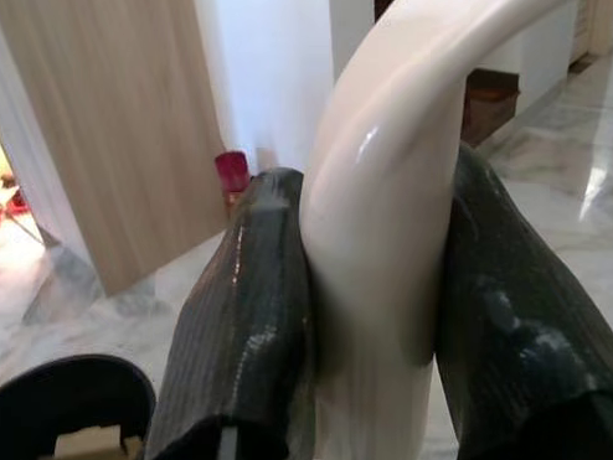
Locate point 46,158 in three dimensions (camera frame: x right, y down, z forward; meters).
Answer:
(-0.573, -0.160, 1.102)

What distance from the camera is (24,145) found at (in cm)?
119.2

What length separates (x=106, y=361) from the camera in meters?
0.81

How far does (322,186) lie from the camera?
0.06m

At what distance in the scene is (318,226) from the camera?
0.06m

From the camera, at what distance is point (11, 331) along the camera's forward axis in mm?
1241

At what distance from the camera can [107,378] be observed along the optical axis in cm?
81.9

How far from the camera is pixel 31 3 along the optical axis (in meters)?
0.94

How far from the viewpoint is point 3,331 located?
124.5 cm

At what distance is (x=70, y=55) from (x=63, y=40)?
3.1cm

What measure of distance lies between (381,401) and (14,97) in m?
1.21

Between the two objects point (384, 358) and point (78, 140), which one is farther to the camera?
point (78, 140)

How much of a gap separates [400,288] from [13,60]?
111.4 centimetres

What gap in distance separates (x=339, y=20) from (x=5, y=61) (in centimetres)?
67.3

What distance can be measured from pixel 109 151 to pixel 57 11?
31.5 centimetres

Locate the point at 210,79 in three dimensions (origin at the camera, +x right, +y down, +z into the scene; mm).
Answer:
(-250, -393, 1287)

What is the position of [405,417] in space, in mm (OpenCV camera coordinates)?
(17, 33, 90)

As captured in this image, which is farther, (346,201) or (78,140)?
(78,140)

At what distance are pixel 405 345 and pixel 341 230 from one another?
2.5 cm

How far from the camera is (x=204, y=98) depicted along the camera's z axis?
129.5 cm
